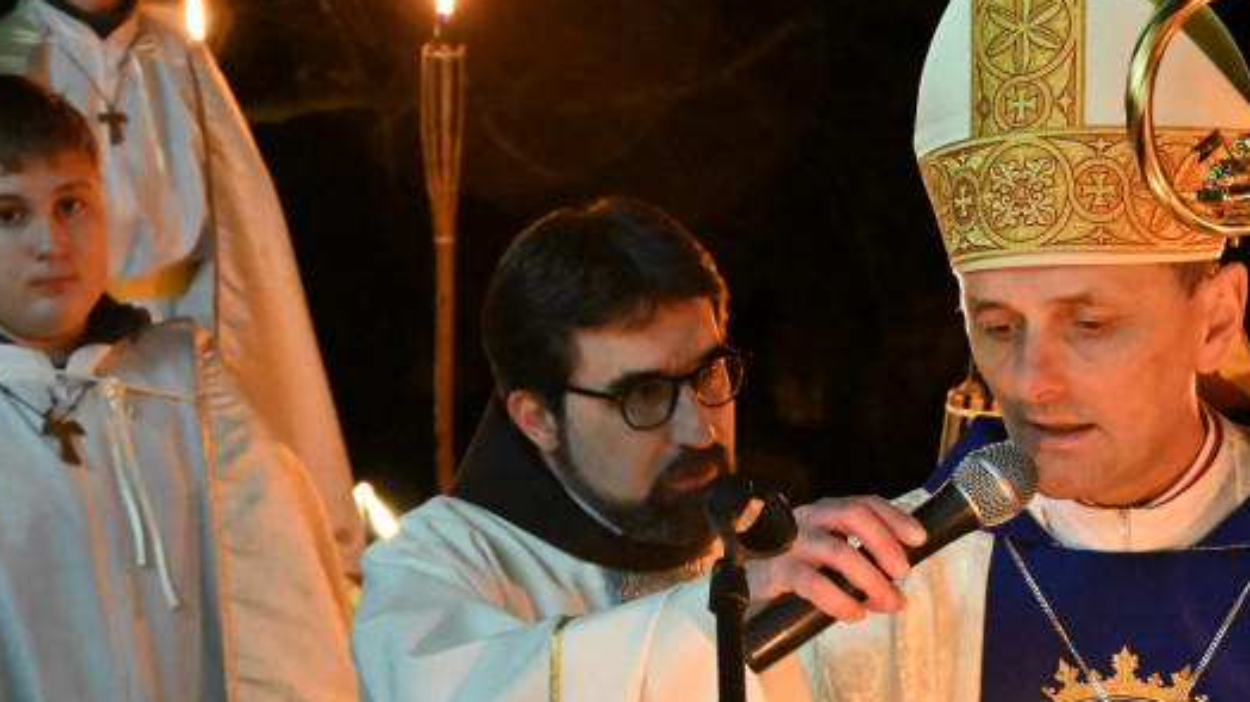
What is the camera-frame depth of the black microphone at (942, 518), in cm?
181.8
